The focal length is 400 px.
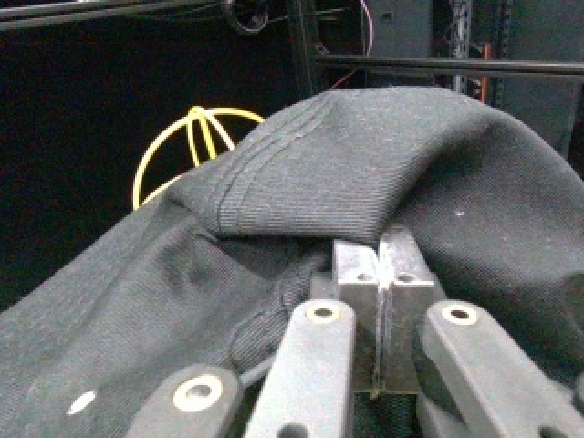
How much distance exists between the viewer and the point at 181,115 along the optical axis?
1312 millimetres

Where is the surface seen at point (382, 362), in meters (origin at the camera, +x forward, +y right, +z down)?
(0.081, 0.019, 0.030)

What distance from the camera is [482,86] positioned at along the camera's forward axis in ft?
5.49

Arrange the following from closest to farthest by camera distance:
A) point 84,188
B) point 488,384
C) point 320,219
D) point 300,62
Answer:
1. point 488,384
2. point 320,219
3. point 84,188
4. point 300,62

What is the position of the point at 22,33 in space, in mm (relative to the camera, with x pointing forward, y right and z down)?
(990, -630, -437)

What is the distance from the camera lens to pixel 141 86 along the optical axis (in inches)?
47.55

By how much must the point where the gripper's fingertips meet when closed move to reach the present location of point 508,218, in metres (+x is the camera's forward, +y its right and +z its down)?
(0.001, 0.045, -0.007)

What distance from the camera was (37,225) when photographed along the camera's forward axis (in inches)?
44.52

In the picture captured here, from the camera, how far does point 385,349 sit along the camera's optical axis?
0.263 ft

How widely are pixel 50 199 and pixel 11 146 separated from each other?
0.16m

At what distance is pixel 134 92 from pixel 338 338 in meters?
1.28

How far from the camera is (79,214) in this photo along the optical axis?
46.93 inches

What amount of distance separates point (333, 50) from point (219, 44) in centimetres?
41.2

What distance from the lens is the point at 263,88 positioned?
1486 mm

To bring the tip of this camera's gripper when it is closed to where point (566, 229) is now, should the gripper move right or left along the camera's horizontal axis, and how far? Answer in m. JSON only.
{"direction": "right", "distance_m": 0.063}

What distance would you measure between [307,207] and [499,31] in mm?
1852

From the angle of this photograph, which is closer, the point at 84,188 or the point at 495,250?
the point at 495,250

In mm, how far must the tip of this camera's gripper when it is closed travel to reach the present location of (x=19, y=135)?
1186

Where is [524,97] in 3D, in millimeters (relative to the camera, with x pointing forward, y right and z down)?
(1491, 925, -484)

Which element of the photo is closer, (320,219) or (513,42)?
(320,219)

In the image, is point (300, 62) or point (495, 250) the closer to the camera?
point (495, 250)

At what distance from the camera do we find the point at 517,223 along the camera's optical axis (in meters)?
0.11

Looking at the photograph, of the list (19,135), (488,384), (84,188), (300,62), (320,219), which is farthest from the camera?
(300,62)

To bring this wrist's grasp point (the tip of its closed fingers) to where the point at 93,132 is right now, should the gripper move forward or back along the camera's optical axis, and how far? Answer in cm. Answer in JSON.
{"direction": "forward", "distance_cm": 104.8}

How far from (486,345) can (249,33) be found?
147.5 centimetres

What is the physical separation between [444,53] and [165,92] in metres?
1.15

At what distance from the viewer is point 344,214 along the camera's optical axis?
0.10 m
